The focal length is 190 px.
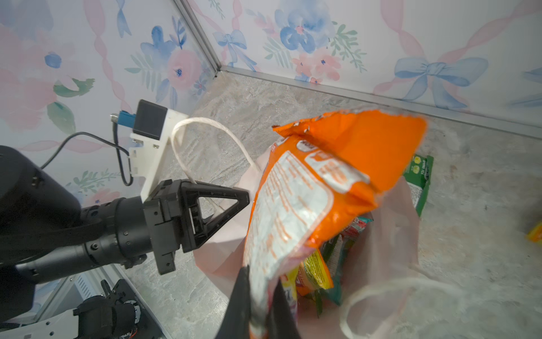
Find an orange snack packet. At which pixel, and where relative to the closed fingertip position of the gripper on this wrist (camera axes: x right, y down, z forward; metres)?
(338,181), offset (0.026, -0.047, -0.035)

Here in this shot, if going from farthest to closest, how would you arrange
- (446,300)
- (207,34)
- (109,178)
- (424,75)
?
(207,34) > (109,178) > (424,75) > (446,300)

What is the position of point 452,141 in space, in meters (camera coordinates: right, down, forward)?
(0.416, -0.055, 0.402)

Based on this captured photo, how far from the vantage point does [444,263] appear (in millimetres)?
336

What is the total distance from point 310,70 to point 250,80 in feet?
0.692

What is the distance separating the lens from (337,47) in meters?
0.467

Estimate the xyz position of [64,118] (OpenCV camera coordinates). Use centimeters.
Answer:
(-48.4, -12.2, 48.1)

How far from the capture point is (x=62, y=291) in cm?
59.2

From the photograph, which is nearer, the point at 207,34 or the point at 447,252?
the point at 447,252

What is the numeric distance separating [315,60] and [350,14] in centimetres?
14.0

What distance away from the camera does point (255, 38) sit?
58.2 centimetres

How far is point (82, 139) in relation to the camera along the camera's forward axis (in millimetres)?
526

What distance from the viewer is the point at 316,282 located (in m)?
0.212

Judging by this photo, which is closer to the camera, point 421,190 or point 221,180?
point 421,190

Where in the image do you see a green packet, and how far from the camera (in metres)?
(419, 181), 0.370 metres

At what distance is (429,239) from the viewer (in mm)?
354

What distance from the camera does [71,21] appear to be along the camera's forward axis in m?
0.437

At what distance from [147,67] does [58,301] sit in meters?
0.731

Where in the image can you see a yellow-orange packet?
(535, 233)

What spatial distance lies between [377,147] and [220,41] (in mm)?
765
